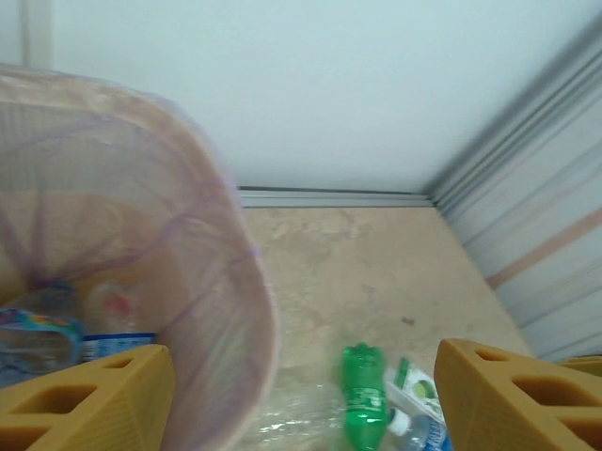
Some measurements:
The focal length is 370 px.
How far is the surface at 74,69 from where the picture was taken?
[a] 47 cm
[b] 28 cm
[a]

What's the length of the vector from the surface at 331,201 to the surface at 584,49?
[a] 33 cm
[b] 62 cm
[b]

Depth of the surface at 439,298 from the viewer?
[a] 36 cm
[b] 76 cm
[c] 17 cm
[b]

